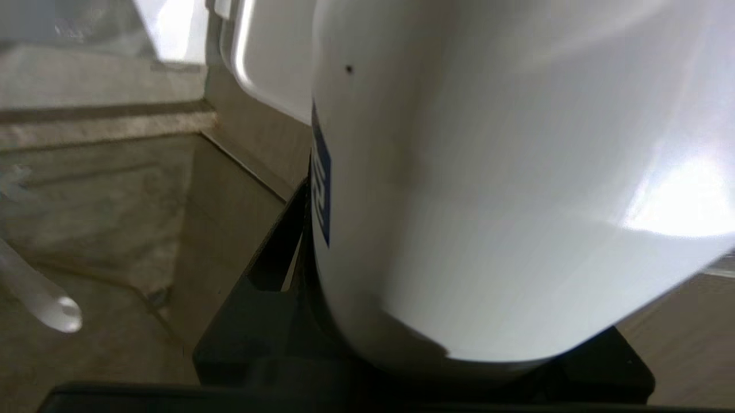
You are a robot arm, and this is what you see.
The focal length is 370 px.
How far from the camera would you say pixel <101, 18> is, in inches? 9.9 inches.
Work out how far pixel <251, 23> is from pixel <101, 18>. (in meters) 0.098 meters.
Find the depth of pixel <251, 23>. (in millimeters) 280 millimeters.
